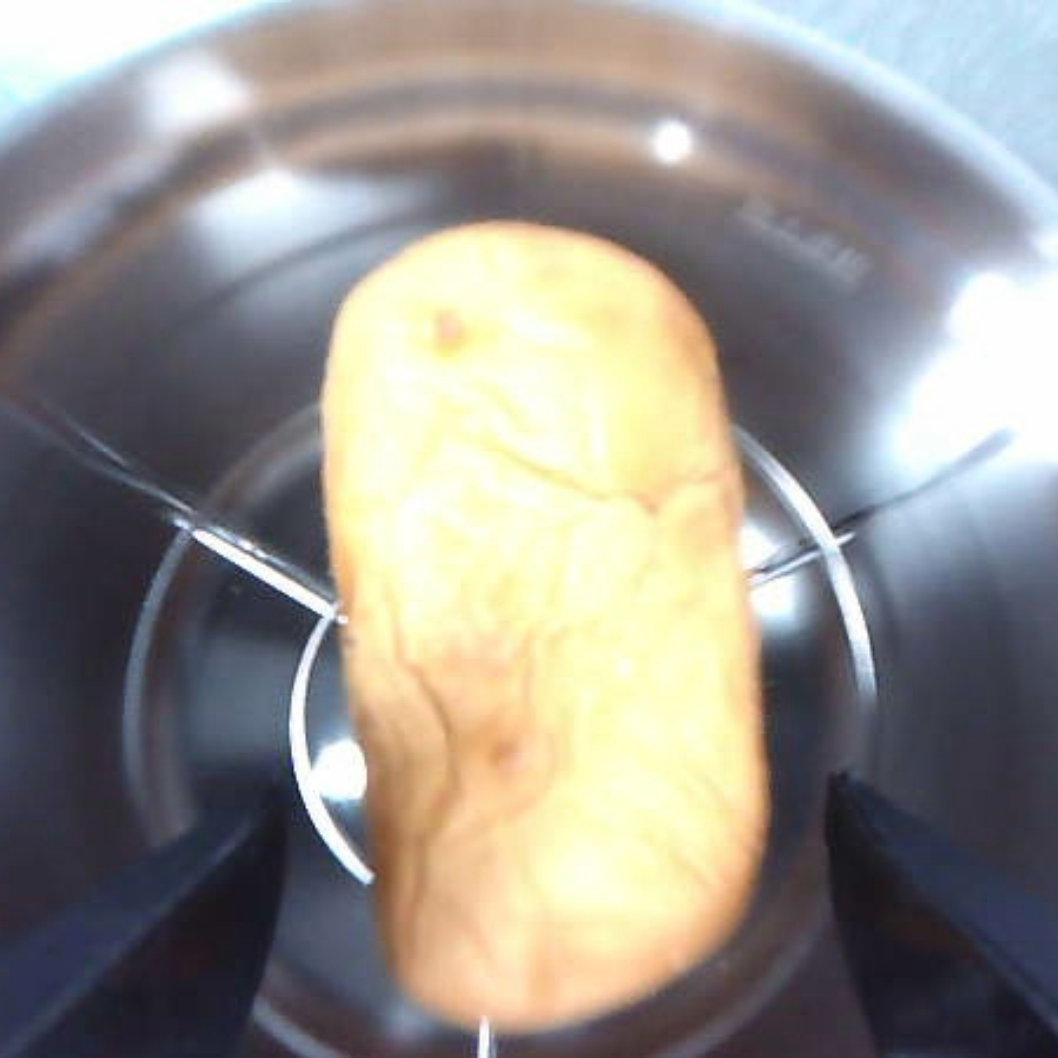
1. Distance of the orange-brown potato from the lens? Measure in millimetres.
107 mm
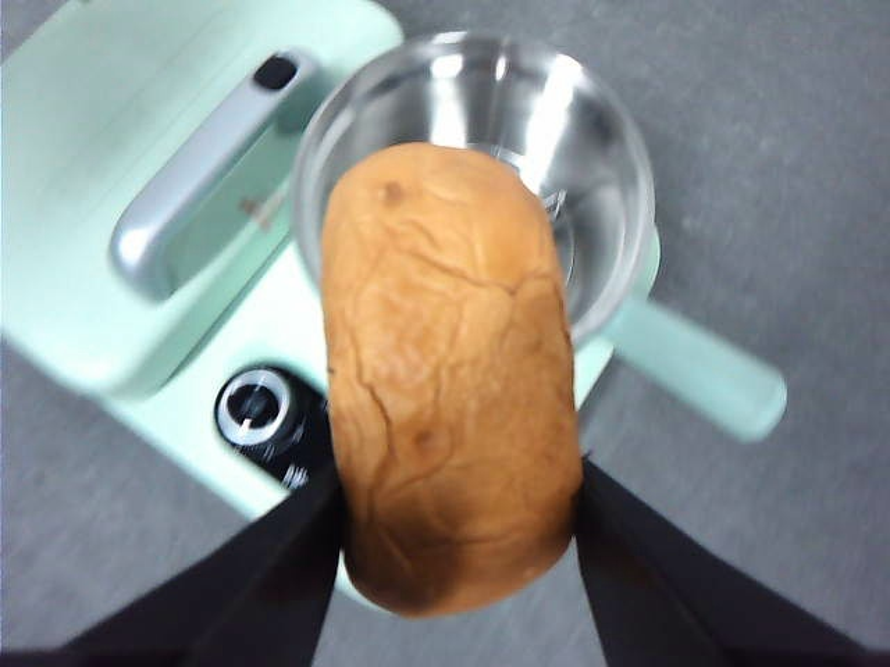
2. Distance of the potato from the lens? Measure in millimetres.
102 mm
